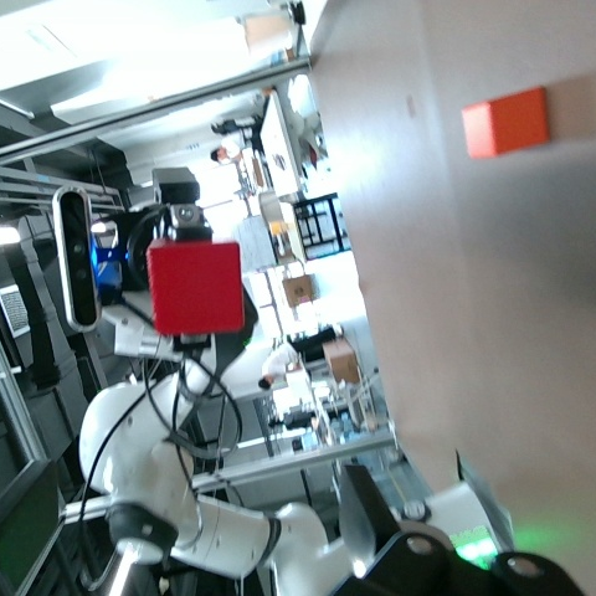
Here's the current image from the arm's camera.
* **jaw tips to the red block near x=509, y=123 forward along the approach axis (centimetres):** 27.8
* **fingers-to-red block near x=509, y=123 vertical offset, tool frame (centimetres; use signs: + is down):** -18.5
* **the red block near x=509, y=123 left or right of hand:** right
